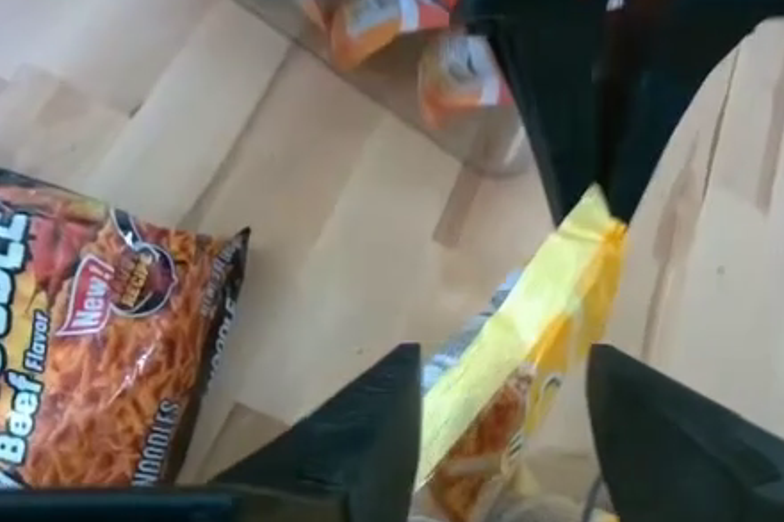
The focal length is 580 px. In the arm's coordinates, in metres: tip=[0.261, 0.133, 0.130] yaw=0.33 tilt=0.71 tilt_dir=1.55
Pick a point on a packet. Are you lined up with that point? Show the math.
Packet: pixel (498, 369)
Going straight down, the gripper lands at: (484, 377)
Error right in the picture ≈ 0.003 m
Error up in the picture ≈ 0.001 m
Picture right, in the arm's axes = (cos(yaw), sin(yaw)) = (cos(0.33), sin(0.33)) = (0.946, 0.324)
Picture up, in the arm's axes = (-sin(yaw), cos(yaw)) = (-0.324, 0.946)
Move = error right × picture right + error up × picture up = 0.003 × (0.946, 0.324) + 0.001 × (-0.324, 0.946) = (0.003, 0.002) m
Target = tip + move = (0.261, 0.133) + (0.003, 0.002) = (0.264, 0.135) m
Length of the move = √(0.003² + 0.002²) = 0.004 m
Lined up (within 0.02 m)? 0.004 < 0.02, so yes
